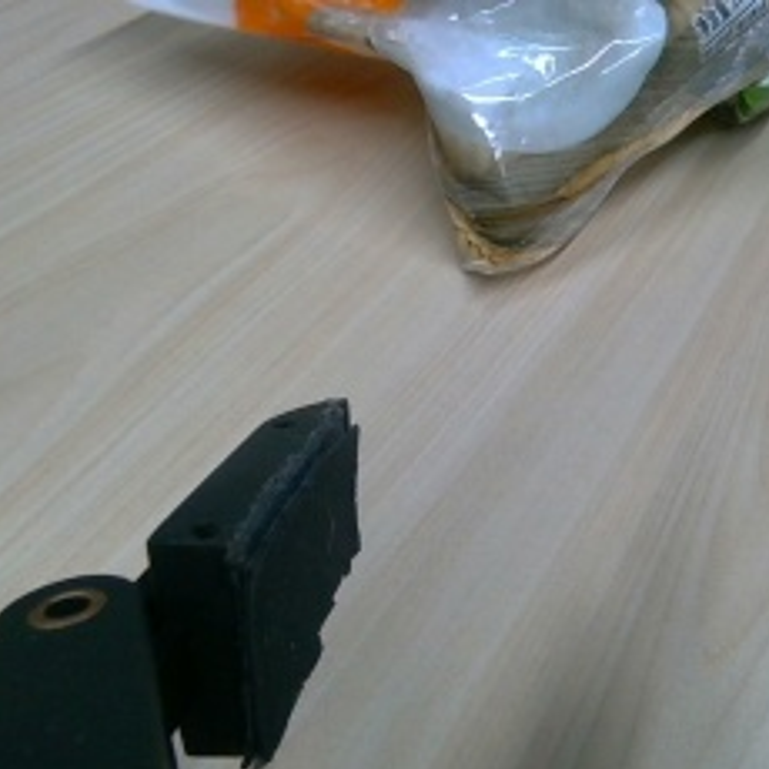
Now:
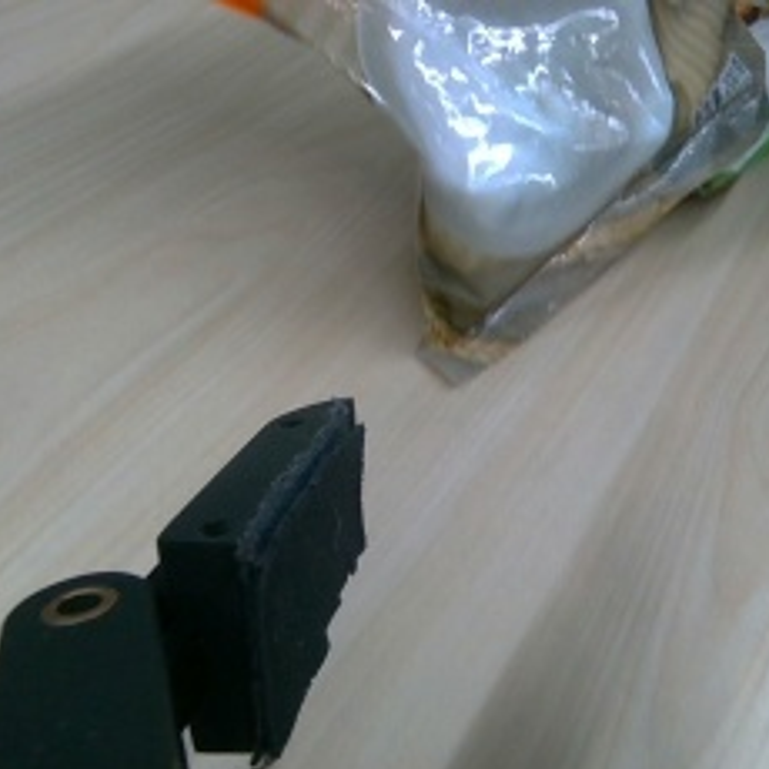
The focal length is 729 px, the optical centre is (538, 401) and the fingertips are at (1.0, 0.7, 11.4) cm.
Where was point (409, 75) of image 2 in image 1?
out of view
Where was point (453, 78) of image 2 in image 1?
out of view
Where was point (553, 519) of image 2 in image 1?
[602, 421]
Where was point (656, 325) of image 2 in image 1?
[700, 242]
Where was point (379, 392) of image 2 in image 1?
[432, 309]
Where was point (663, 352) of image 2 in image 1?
[708, 267]
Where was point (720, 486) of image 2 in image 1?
[765, 391]
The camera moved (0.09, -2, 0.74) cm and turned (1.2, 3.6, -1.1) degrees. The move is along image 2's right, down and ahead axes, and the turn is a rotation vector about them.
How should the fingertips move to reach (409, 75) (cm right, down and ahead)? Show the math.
Same point in image 1: out of view, so can't triangulate
Depth by eye: about 17.0 cm
Right of the camera = (x - centre x) * depth / focal length = (409 - 538) * 17.0 / 729 = -3.0 cm
Down from the camera = (y - centre y) * depth / focal length = (75 - 401) * 17.0 / 729 = -7.6 cm
Offset = (right, down, depth) - fingertips = (-3.0, -7.6, 17.0) - (1.0, 0.7, 11.4) = (-4.0, -8.3, 5.6) cm
Between the fingers? no
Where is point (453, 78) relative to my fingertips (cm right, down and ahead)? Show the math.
Same point in image 1: out of view, so can't triangulate
Depth by eye: about 17.6 cm
Right of the camera = (x - centre x) * depth / focal length = (453 - 538) * 17.6 / 729 = -2.1 cm
Down from the camera = (y - centre y) * depth / focal length = (78 - 401) * 17.6 / 729 = -7.8 cm
Offset = (right, down, depth) - fingertips = (-2.1, -7.8, 17.6) - (1.0, 0.7, 11.4) = (-3.1, -8.5, 6.2) cm
Between the fingers? no
